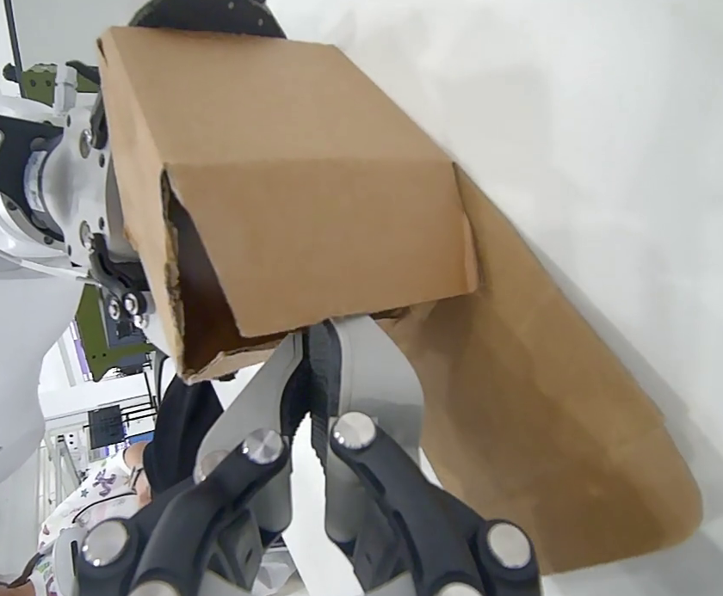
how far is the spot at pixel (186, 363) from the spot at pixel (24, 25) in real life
Around 1.501 m.

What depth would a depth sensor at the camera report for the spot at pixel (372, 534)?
The depth is 0.079 m.

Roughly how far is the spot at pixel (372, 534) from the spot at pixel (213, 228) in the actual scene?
About 0.075 m.

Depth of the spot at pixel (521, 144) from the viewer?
Maybe 0.100 m.

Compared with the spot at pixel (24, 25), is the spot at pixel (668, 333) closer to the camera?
Yes.

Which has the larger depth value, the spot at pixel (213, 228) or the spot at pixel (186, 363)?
Farther: the spot at pixel (186, 363)

